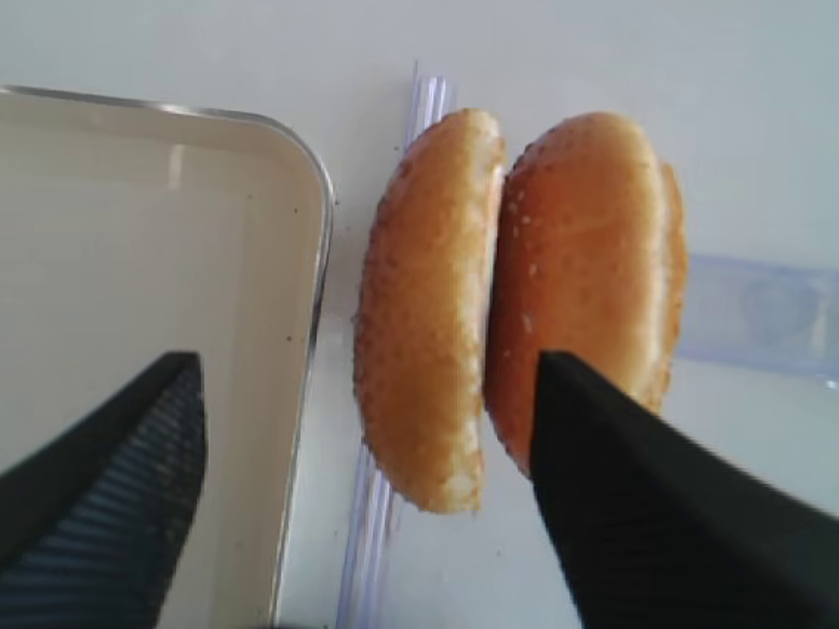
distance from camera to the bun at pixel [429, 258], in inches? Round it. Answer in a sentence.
The depth of the bun at pixel [429, 258] is 5 in.
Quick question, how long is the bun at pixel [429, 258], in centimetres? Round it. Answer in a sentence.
The longest side of the bun at pixel [429, 258] is approximately 8 cm.
